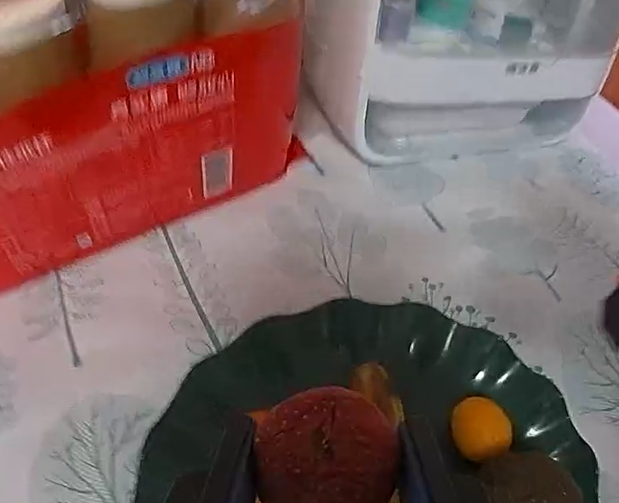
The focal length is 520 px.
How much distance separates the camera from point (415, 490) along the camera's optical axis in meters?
0.093

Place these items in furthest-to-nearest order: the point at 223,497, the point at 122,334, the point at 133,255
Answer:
1. the point at 133,255
2. the point at 122,334
3. the point at 223,497

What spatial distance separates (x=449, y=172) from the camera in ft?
1.381

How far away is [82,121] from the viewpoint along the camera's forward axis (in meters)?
0.256

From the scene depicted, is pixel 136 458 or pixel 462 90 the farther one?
pixel 462 90

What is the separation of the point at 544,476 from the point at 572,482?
0.018 meters

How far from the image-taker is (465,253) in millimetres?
363

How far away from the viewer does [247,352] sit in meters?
0.279

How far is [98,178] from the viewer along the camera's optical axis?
0.295 metres

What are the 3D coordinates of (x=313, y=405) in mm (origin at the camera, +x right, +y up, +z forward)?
(1, -32, 106)

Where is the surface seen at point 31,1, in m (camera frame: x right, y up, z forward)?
(-0.134, 0.125, 0.208)

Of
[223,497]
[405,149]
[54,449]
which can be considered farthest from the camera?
[405,149]

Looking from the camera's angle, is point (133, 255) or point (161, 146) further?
point (133, 255)

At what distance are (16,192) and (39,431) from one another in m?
0.138

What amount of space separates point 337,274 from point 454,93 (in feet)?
0.511

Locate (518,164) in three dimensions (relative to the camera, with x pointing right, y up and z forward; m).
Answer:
(0.185, 0.081, 0.438)

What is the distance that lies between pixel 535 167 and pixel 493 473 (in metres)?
0.310

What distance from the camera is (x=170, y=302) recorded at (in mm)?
325

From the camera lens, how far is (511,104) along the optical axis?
407mm

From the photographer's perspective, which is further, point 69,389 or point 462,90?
point 462,90

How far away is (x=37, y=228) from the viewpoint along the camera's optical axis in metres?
0.294

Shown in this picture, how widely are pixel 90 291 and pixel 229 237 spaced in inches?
4.06

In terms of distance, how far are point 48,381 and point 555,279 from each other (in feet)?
1.154
